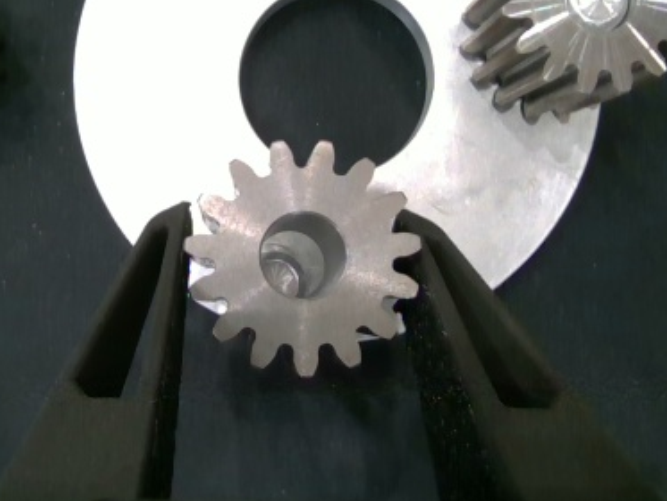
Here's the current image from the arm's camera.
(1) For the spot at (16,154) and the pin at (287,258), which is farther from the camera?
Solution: The spot at (16,154)
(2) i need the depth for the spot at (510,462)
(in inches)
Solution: 2.9 in
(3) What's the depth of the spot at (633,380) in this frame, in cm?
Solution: 17.7 cm
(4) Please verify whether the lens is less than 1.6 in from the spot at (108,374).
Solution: No
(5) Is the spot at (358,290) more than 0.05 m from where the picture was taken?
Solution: Yes
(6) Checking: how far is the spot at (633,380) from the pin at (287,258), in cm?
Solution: 11.8 cm
